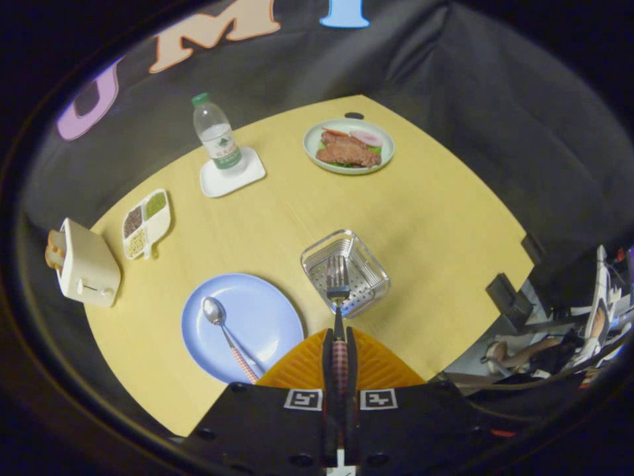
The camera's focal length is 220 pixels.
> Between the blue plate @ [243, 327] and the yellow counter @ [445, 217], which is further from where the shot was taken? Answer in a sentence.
Of the two, the yellow counter @ [445, 217] and the blue plate @ [243, 327], the farther is the yellow counter.
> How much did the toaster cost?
I can't tell the toaster's price from a photo.
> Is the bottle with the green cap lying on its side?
No, it's upright.
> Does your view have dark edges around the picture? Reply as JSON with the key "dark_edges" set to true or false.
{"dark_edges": true}
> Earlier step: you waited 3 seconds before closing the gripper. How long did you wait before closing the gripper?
I waited 3 seconds before closing the gripper.
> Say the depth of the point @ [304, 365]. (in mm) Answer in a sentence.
The camera is separated from the point @ [304, 365] by 89 mm.
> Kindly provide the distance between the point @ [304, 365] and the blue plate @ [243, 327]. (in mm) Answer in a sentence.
The actual distance between the point @ [304, 365] and the blue plate @ [243, 327] is close to 243 mm.
